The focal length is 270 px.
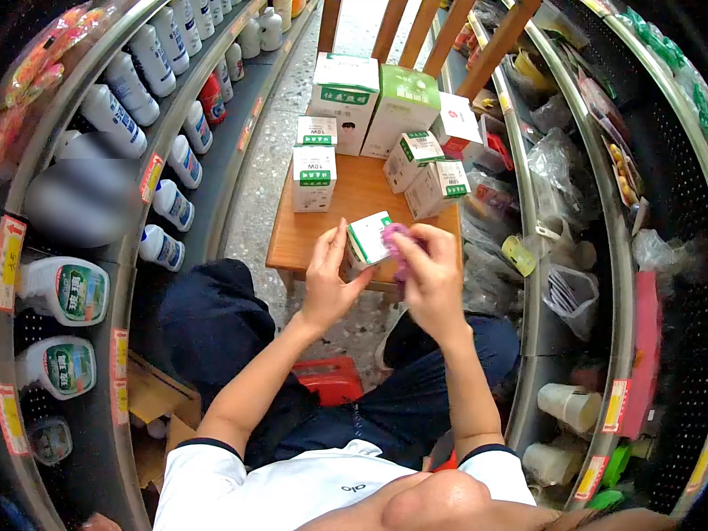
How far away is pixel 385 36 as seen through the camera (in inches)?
13.66

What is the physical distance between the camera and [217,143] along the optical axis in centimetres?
76.6

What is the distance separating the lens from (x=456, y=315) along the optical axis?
297 mm

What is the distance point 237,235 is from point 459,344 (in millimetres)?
781

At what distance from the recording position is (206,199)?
0.725m

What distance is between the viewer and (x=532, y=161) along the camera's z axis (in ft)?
1.838

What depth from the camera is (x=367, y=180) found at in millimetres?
523

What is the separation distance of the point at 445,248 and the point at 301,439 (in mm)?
357

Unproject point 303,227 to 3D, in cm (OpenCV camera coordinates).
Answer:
(-9.2, -7.0, 48.6)

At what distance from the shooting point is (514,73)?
650mm

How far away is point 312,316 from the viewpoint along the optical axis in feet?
1.176

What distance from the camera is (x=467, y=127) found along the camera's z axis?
1.345 feet

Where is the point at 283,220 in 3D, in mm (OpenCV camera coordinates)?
(-123, -79, 466)

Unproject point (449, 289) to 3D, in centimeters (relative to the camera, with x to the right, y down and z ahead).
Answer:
(10.4, 2.6, 28.4)
